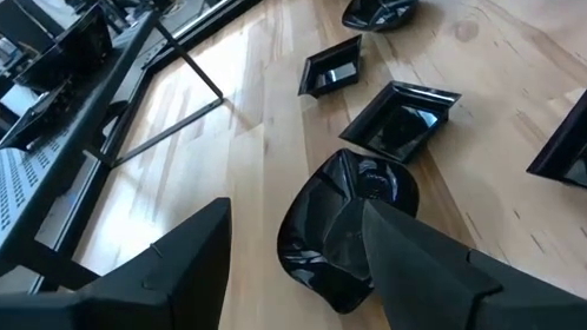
### Range to the spot at pixel 312,25?
A) 255 millimetres
B) 497 millimetres
B)

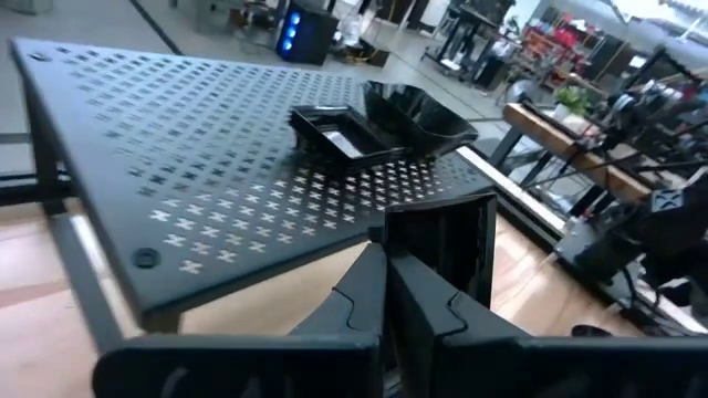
### Range to the spot at pixel 113,46?
A) 4822 millimetres
B) 7199 millimetres
C) 2164 millimetres
D) 3230 millimetres
C)

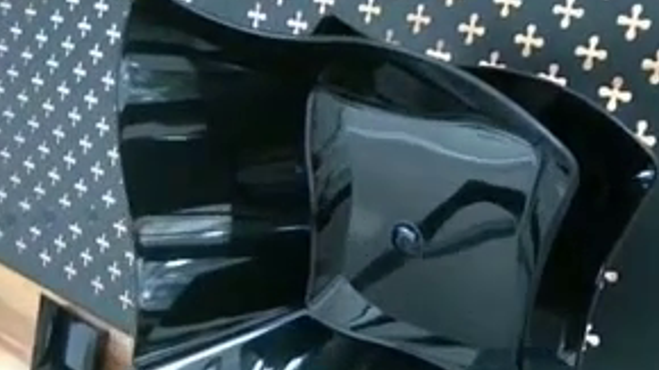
### Range to the spot at pixel 12,105?
A) 635 millimetres
B) 1317 millimetres
C) 306 millimetres
D) 2732 millimetres
C)

